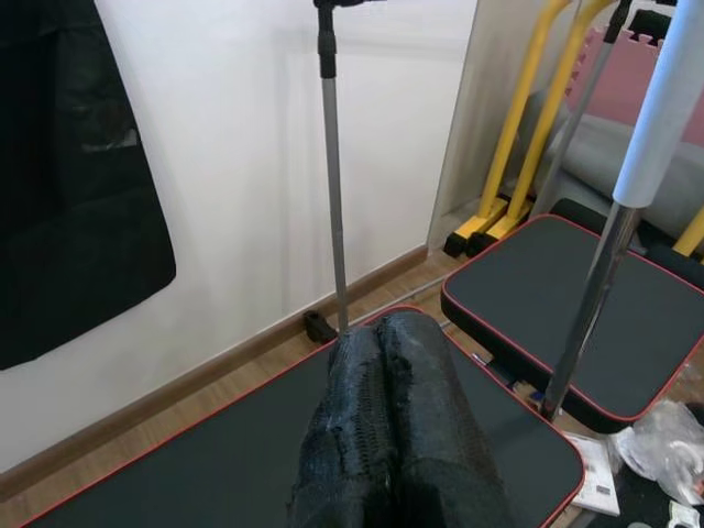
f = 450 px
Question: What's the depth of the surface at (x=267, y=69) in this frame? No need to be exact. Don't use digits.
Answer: Six hundred fifty-three millimetres.

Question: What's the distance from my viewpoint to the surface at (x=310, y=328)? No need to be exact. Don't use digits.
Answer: One thousand fifty-five millimetres.

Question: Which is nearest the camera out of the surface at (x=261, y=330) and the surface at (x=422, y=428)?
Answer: The surface at (x=422, y=428).

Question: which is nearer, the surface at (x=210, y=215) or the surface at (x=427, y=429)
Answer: The surface at (x=427, y=429).

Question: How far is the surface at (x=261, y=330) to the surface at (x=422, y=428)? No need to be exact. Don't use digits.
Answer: Nine hundred eighty millimetres.

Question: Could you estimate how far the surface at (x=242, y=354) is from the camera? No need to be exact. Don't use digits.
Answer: Nine hundred ninety-one millimetres.

